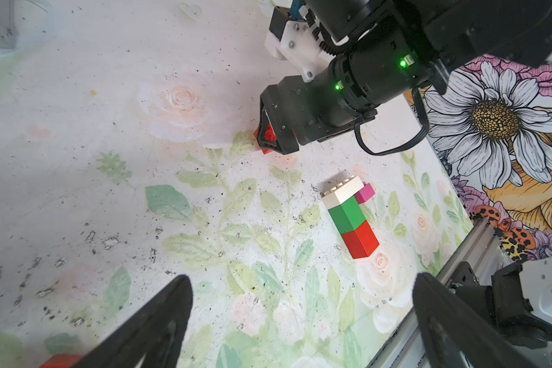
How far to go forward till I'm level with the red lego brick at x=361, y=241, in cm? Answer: About 18.3 centimeters.
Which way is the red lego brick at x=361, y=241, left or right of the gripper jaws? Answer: Should be right.
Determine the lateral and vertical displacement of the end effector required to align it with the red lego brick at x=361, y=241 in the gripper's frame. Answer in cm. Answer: It's 7.8 centimeters to the right and 16.4 centimeters down in the gripper's frame.
